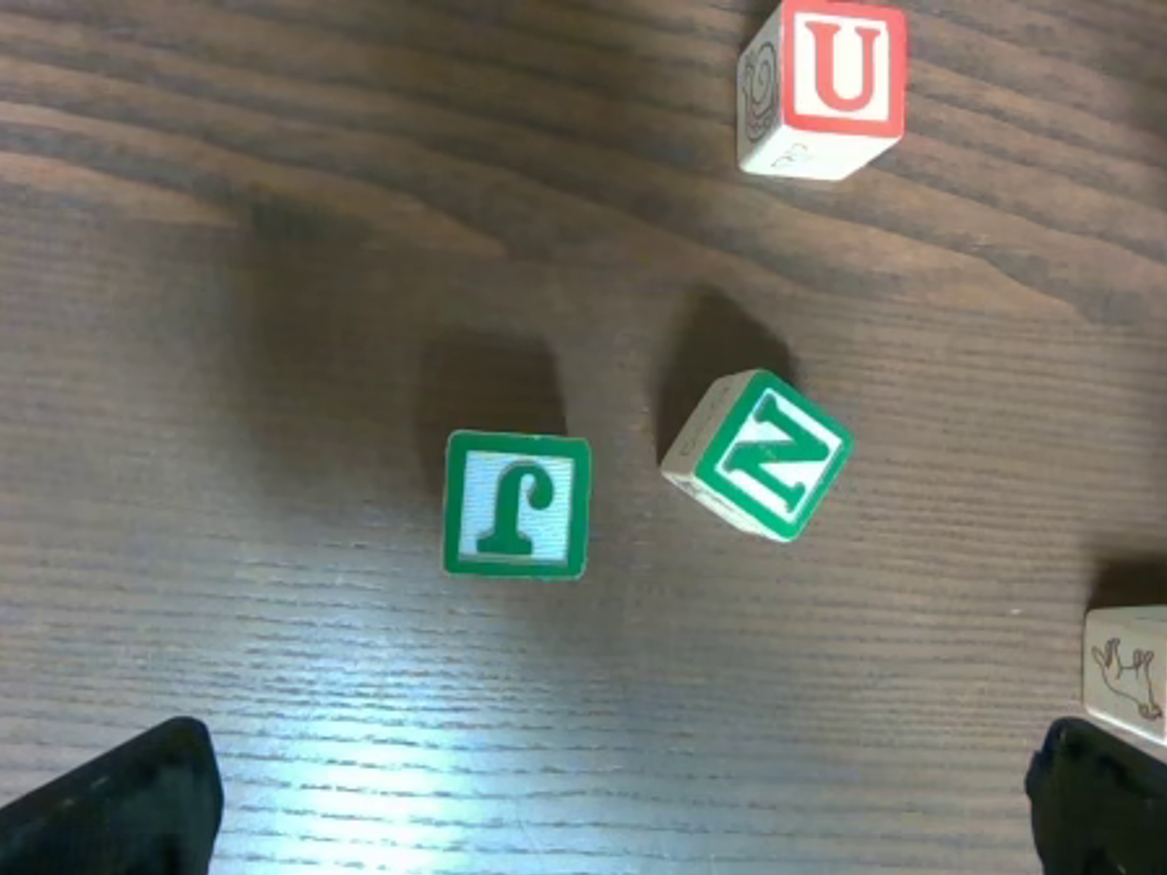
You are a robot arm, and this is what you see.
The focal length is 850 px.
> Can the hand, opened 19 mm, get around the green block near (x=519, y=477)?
No
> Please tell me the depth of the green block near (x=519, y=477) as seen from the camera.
Roughly 7.0 in
